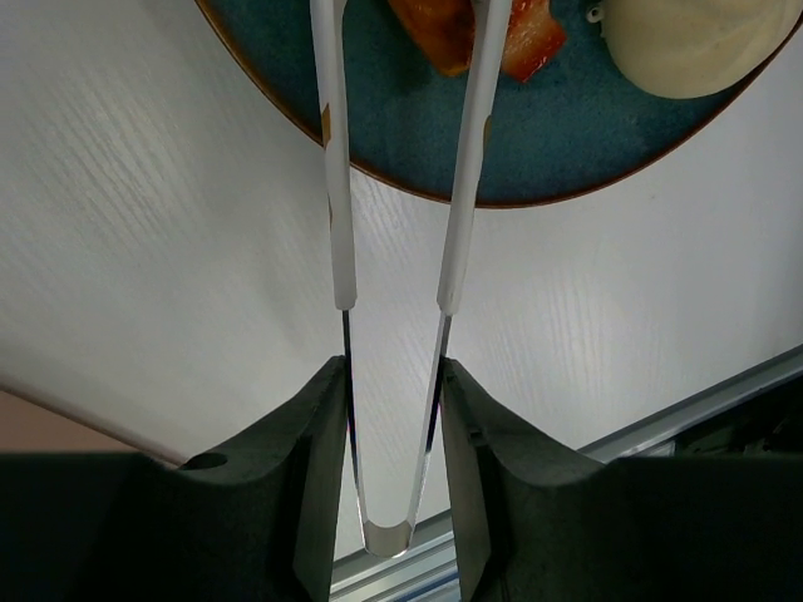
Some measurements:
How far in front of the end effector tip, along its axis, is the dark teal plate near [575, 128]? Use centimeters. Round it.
Approx. 8 cm.
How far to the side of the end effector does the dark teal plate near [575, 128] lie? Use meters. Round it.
Probably 0.06 m to the right.
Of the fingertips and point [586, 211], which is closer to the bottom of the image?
The fingertips are nearer the bottom of the image than point [586, 211].
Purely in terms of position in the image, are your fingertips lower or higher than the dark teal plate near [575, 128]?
The fingertips are lower in the image.
